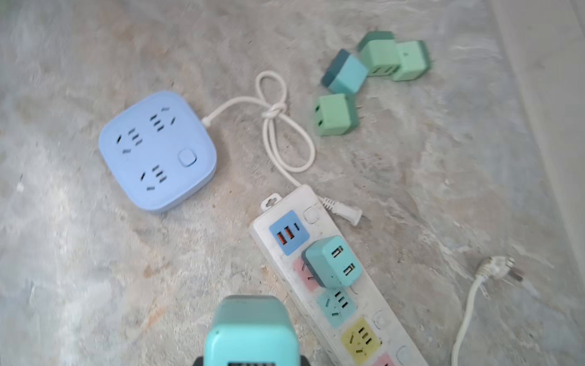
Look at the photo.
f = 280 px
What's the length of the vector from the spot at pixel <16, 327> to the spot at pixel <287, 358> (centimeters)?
The distance is about 30.1cm.
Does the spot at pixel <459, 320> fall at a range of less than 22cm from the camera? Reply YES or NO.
NO.
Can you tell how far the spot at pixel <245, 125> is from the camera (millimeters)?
It's roughly 351mm from the lens.
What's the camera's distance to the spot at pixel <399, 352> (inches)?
Roughly 12.2in.
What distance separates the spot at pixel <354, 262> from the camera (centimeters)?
27.1cm.
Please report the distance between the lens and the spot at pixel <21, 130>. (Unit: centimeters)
Approximately 25.5cm.
